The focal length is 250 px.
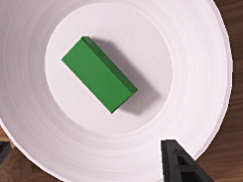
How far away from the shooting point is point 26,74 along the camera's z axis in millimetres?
200

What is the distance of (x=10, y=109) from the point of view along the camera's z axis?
20.0 cm

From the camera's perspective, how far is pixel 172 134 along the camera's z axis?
0.575 feet

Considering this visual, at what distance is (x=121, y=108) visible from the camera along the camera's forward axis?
0.627ft
